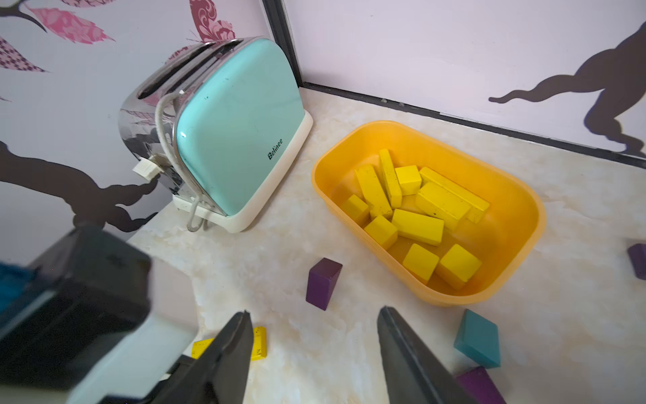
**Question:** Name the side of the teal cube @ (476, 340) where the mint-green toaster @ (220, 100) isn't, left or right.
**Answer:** Right

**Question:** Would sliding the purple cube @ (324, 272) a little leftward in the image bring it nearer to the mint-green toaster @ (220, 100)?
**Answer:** Yes

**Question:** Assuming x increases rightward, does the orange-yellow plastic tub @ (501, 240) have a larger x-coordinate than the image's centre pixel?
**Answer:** Yes

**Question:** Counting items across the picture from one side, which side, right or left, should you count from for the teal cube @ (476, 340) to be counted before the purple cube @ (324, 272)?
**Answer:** Right

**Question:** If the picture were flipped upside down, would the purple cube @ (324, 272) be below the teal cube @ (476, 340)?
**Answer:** Yes

